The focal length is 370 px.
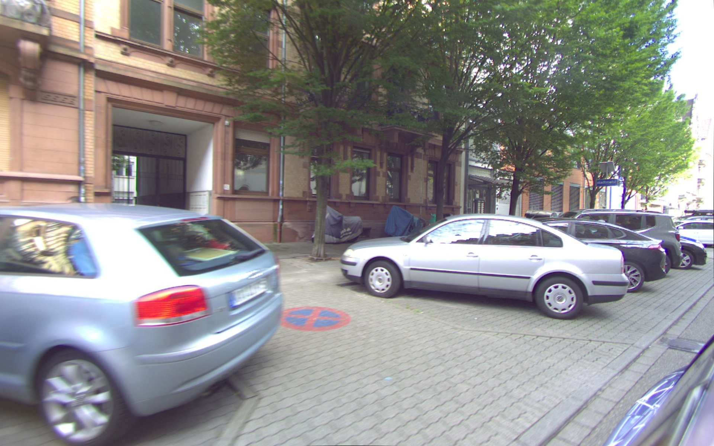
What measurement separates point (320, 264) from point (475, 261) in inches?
160

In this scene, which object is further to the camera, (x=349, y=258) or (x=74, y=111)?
(x=74, y=111)

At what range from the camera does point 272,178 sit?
496 inches

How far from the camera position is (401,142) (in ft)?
53.2

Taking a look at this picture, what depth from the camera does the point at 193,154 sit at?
1304 centimetres

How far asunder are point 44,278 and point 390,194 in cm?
1596

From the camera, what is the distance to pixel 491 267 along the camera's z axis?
5.71 metres

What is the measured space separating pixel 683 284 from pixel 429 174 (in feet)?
36.8

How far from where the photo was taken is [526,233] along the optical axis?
18.6 ft

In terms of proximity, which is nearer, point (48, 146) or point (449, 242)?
point (449, 242)

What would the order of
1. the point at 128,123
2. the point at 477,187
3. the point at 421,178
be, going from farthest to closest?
the point at 477,187 > the point at 421,178 > the point at 128,123

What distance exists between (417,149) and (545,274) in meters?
12.1

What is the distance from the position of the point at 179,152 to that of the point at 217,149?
4.03 m

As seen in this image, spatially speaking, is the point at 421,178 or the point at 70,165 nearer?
the point at 70,165

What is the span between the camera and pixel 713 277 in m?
9.33

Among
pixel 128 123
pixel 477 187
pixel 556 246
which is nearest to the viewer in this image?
pixel 556 246

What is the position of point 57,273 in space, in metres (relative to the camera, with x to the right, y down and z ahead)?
(-1.88, 0.34, 2.35)

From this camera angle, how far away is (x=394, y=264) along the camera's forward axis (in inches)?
258

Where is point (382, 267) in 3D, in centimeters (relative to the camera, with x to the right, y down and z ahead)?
(51, 79, 624)

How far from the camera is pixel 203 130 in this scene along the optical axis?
12.3m

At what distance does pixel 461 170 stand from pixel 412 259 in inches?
577

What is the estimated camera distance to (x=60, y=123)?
8746 millimetres

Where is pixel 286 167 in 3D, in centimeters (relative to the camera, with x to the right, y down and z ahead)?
(-225, -169, 1268)
